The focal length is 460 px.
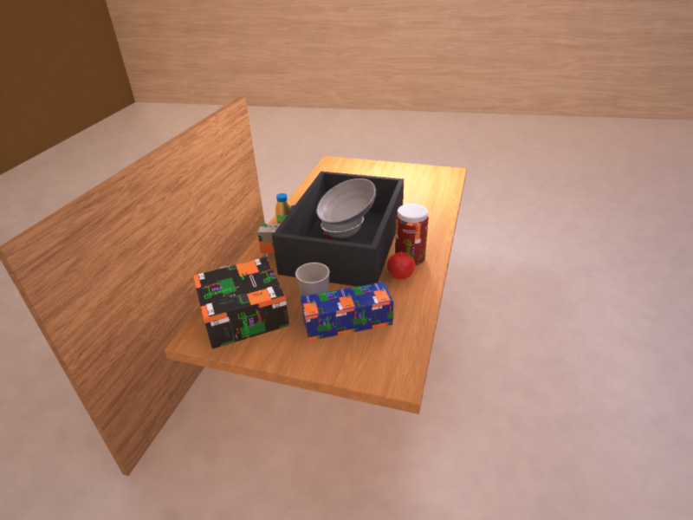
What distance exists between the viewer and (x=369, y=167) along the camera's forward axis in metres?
1.724

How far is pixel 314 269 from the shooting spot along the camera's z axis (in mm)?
1088

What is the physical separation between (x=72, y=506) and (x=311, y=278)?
1.025m

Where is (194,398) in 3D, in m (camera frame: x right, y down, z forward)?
(-0.547, 0.497, 1.665)

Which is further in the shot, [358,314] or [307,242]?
[307,242]

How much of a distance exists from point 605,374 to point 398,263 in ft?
3.529

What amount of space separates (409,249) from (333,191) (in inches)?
12.35

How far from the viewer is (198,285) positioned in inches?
40.51

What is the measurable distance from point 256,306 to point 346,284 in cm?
26.4

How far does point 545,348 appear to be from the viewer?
180.4 cm

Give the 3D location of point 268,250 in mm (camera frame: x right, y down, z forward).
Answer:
(-209, -25, 1249)

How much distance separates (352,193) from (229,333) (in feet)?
1.857

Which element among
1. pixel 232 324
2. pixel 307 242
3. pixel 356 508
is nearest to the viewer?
pixel 232 324

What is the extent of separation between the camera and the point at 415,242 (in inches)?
45.80

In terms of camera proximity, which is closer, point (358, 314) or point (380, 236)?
point (358, 314)

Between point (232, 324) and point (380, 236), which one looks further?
point (380, 236)

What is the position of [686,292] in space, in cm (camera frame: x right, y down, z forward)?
(150.4, 14.4, 204.8)

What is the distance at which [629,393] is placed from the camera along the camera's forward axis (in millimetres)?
1620

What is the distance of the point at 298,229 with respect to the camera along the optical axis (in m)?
1.267

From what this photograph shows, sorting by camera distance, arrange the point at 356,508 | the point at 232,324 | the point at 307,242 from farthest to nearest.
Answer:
the point at 356,508 → the point at 307,242 → the point at 232,324

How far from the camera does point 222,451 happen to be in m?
1.488

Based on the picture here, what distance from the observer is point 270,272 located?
106.0 cm

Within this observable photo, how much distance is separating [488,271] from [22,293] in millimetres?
1836
